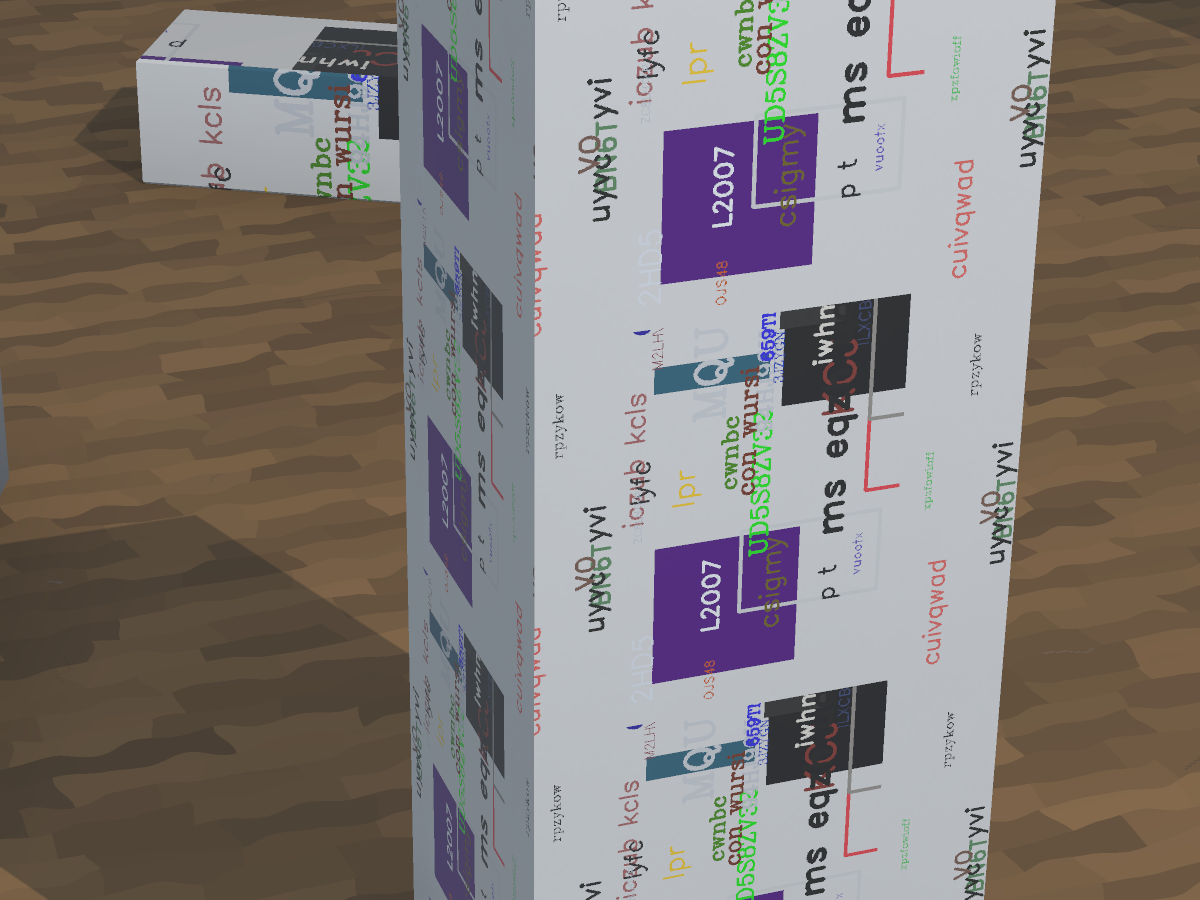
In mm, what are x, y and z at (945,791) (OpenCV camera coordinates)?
(52, 52, 473)

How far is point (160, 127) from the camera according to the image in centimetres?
85.7

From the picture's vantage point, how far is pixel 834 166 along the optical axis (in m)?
0.419

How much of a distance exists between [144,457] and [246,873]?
0.171 metres

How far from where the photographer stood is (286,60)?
850 mm

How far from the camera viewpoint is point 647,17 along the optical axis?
0.400m

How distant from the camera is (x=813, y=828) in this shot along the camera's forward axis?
467 millimetres

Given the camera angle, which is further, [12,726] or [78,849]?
[12,726]

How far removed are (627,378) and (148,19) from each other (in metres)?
0.600

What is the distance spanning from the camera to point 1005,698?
627mm

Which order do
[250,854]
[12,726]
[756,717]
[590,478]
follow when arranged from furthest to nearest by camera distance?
[12,726] > [250,854] > [756,717] > [590,478]

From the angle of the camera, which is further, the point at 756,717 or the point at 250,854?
the point at 250,854

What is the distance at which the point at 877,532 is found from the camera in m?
0.448

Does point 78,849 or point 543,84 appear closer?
point 543,84

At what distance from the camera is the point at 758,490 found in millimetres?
437

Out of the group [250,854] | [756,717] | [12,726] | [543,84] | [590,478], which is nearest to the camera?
[543,84]

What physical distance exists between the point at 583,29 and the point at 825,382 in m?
0.066

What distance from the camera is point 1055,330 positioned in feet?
2.577

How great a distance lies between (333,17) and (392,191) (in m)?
0.158

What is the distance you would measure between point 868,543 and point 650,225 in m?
0.064

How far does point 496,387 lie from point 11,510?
284mm

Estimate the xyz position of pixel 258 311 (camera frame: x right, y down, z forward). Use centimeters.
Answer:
(-8.6, -3.5, 79.1)

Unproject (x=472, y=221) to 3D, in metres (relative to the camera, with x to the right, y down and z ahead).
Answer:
(-0.018, -0.032, 0.435)
